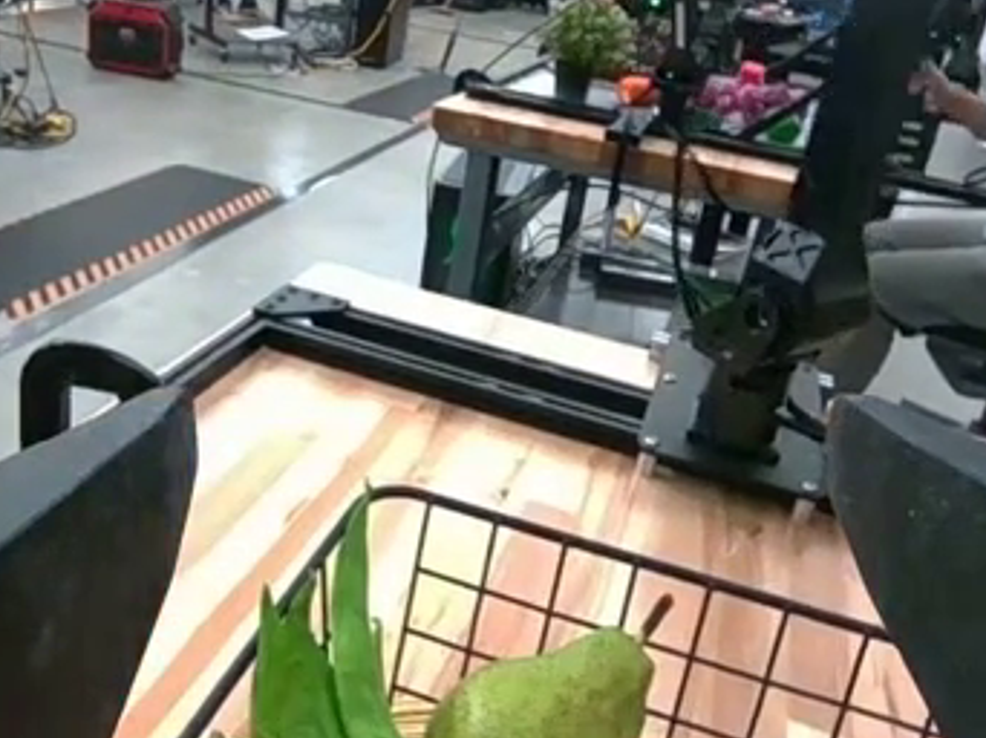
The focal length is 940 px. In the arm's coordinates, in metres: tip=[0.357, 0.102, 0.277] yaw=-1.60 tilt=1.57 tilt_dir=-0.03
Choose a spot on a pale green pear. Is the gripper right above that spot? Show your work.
Pale green pear: at (543, 710)
Spot straight below the gripper: below the picture
Gap right in the picture ≈ 0.049 m
Gap up in the picture ≈ 0.166 m
Picture right, in the arm's axes = (cos(yaw), sin(yaw)) = (cos(-1.60), sin(-1.60)) = (-0.029, -1.000)
Picture up, in the arm's axes = (-sin(yaw), cos(yaw)) = (1.000, -0.029)
Move = gap right * picture right + gap up * picture up = 0.049 * (-0.029, -1.000) + 0.166 * (1.000, -0.029) = (0.165, -0.054) m
Goal = tip + move = (0.357, 0.102) + (0.165, -0.054) = (0.522, 0.048) m
Distance to move = sqrt(0.165^2 + (-0.054)^2) = 0.174 m
Lined up (within 0.02 m)? 0.174 >= 0.02, so no
